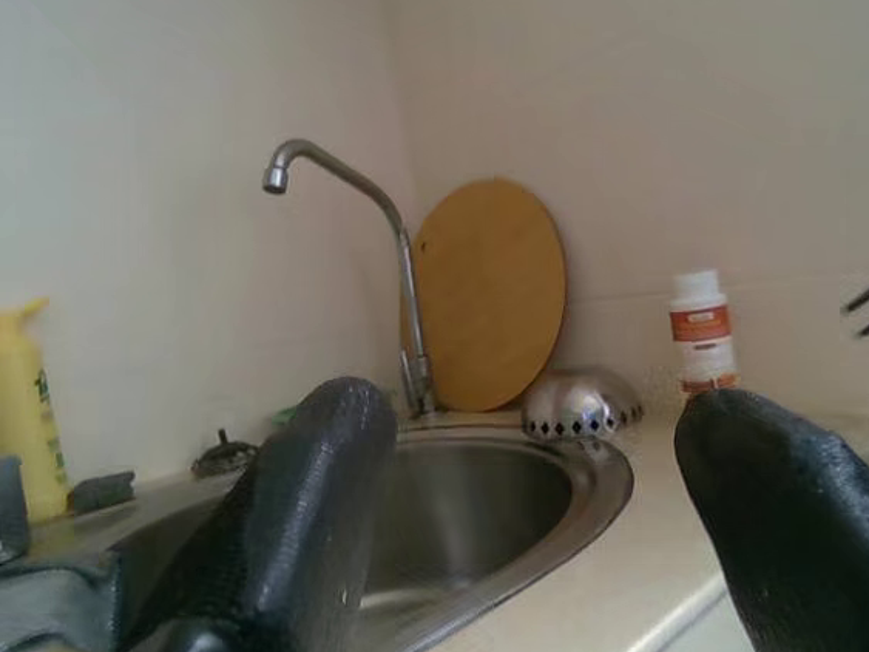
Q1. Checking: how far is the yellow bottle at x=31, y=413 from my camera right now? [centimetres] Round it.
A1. 57 centimetres

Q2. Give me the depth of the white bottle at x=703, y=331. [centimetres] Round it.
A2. 53 centimetres

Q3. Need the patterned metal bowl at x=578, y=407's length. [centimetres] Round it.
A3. 11 centimetres

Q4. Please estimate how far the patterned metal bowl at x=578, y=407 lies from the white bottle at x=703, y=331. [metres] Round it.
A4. 0.13 metres

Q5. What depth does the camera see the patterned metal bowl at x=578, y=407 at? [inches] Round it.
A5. 23 inches

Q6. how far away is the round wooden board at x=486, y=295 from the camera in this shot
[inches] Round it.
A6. 32 inches

